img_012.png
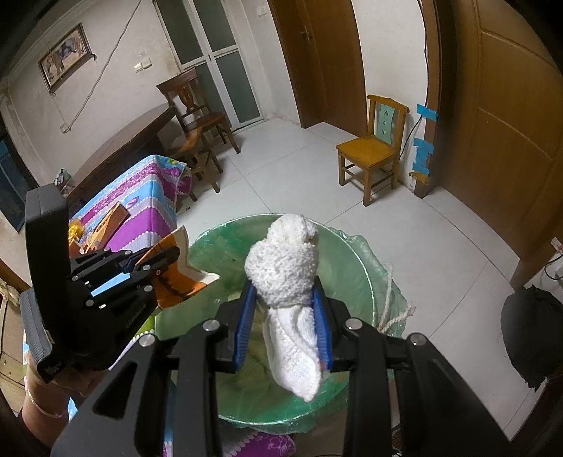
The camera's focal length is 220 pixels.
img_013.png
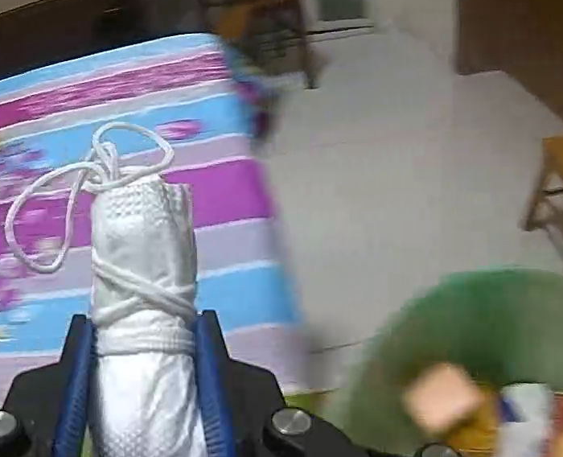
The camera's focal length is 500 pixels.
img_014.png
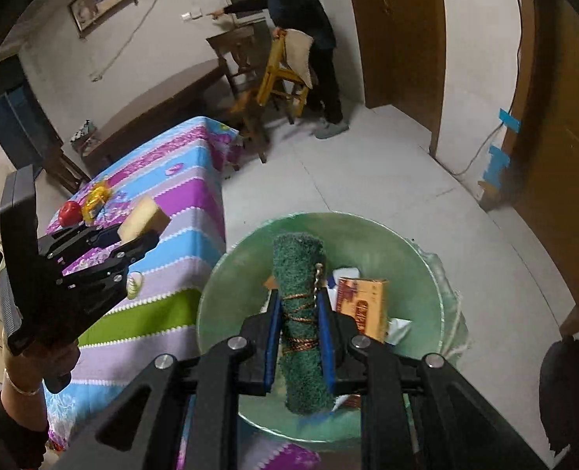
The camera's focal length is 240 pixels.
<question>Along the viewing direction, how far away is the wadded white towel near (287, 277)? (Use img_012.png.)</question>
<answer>Looking through the camera, the wadded white towel near (287, 277) is about 10.7 cm away.</answer>
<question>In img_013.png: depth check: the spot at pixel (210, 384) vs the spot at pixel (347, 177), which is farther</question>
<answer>As for the spot at pixel (210, 384) and the spot at pixel (347, 177), the farther away is the spot at pixel (347, 177).</answer>
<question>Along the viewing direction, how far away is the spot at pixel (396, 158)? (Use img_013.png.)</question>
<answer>From where the picture was taken, the spot at pixel (396, 158) is about 154.3 cm away.</answer>
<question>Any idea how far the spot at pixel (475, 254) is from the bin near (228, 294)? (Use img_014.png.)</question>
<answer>A string stretched from the spot at pixel (475, 254) to the bin near (228, 294) would measure 103.4 cm.</answer>
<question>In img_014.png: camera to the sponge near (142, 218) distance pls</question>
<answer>The estimated depth of the sponge near (142, 218) from the camera is 18.3 cm.</answer>
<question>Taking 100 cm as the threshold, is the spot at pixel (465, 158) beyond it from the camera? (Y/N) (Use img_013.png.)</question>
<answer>Y</answer>
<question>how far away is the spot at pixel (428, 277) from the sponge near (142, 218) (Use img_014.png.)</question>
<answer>Straight-line distance, the sponge near (142, 218) to the spot at pixel (428, 277): 26.2 cm.</answer>
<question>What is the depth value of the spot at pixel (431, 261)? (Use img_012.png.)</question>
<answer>Seen from the camera, the spot at pixel (431, 261) lies at a depth of 81.7 cm.</answer>
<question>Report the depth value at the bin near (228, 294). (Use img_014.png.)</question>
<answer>In camera coordinates, the bin near (228, 294) has a depth of 25.6 cm.</answer>
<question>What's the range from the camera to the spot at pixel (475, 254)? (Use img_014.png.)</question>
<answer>The z-distance from the camera to the spot at pixel (475, 254) is 80.9 cm.</answer>
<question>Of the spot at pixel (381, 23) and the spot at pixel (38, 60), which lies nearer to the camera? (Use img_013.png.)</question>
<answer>Out of the spot at pixel (381, 23) and the spot at pixel (38, 60), closest to the camera is the spot at pixel (38, 60).</answer>
